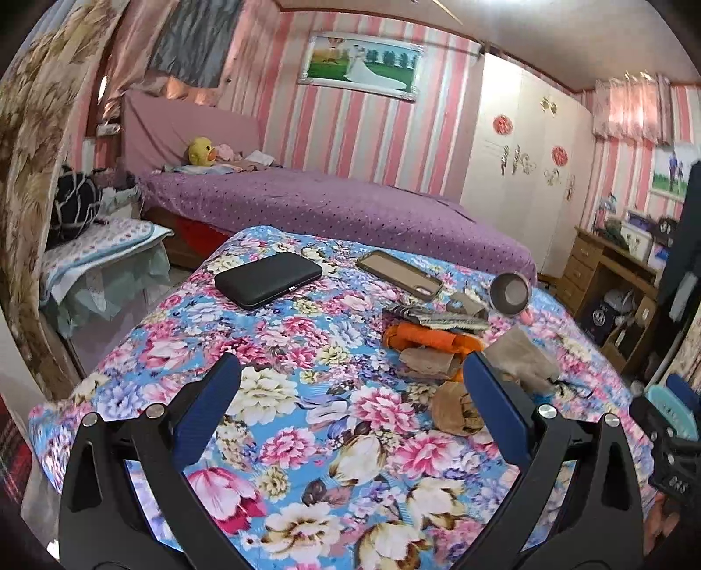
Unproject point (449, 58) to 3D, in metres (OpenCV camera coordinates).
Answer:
(1.120, -2.501, 2.143)

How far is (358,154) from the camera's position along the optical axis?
2.739m

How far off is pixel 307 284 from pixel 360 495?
292 mm

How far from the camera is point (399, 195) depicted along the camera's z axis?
187.5 cm

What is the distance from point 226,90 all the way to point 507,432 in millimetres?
2817

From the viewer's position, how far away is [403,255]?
540 millimetres

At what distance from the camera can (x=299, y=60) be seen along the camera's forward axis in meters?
2.285

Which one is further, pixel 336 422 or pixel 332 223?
pixel 332 223

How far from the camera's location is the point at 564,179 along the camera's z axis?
203.3 centimetres

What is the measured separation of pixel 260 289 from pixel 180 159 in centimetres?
174.4

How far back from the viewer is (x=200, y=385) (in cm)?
7.9

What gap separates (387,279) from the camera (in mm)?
441

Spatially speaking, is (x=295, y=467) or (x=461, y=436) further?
(x=461, y=436)

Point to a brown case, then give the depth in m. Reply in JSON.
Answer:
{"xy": [398, 274], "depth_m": 0.464}

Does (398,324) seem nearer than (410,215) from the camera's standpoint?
Yes

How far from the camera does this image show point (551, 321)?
410mm

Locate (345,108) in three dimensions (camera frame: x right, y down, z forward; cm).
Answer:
(-5.3, -185.3, 252.6)

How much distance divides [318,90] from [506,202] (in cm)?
230.1
